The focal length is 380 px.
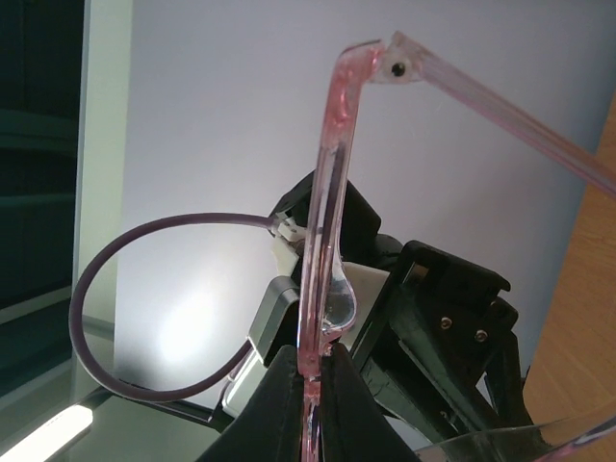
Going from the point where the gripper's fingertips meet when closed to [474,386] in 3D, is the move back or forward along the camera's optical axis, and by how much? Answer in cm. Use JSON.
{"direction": "forward", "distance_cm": 6.1}

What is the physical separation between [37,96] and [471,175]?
2333 millimetres

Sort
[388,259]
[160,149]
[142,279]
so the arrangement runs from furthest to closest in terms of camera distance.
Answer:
[142,279]
[160,149]
[388,259]

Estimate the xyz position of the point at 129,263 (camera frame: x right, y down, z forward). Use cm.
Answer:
(-43.9, 8.4, 92.3)

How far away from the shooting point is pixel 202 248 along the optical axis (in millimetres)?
860

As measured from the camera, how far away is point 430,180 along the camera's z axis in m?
0.72

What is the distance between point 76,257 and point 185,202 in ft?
1.67

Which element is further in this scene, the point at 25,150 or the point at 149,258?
the point at 25,150

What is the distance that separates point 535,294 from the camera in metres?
0.70

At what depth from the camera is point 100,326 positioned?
1124 mm

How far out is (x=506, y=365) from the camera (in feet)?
0.59

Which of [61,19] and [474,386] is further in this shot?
[61,19]

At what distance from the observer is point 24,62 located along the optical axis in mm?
1958

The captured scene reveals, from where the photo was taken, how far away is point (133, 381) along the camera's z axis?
0.97m

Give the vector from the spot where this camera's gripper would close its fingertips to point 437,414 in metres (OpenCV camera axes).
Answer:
(0.058, 0.052, 0.075)

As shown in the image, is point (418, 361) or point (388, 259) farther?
point (388, 259)

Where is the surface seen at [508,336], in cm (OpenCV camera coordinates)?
(10.3, 5.5, 19.2)

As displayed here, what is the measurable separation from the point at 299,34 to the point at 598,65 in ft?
1.73

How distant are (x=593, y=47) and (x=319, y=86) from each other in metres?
0.47

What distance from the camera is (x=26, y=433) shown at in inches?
29.79

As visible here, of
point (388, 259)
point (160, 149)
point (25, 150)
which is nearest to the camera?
point (388, 259)

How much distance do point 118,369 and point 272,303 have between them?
0.98m

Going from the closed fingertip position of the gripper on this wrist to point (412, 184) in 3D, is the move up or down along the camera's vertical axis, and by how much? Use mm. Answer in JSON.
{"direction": "up", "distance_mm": 120}

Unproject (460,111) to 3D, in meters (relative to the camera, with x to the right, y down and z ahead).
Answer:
(0.282, -0.218, 0.691)

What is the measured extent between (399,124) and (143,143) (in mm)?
574

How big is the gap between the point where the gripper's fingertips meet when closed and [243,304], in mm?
783

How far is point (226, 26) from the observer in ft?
2.53
